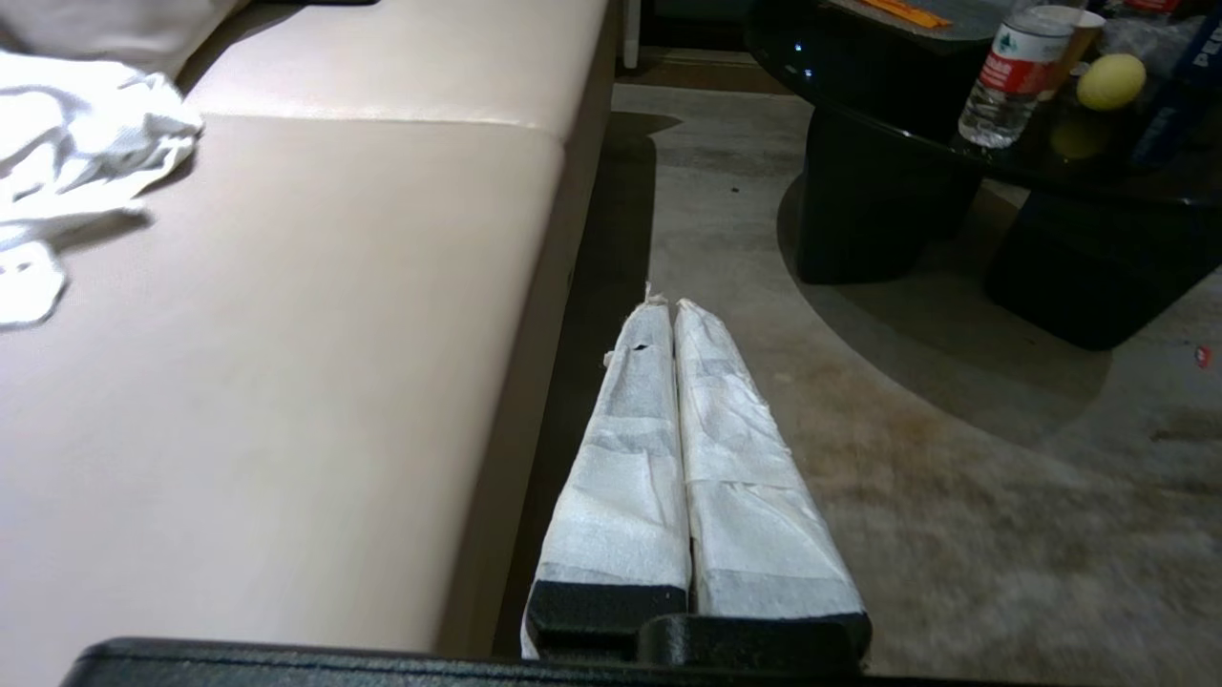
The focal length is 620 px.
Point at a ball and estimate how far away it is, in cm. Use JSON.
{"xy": [1110, 80], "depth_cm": 75.2}
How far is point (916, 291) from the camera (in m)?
1.199
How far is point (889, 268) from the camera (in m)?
1.202
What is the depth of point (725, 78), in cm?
190.7
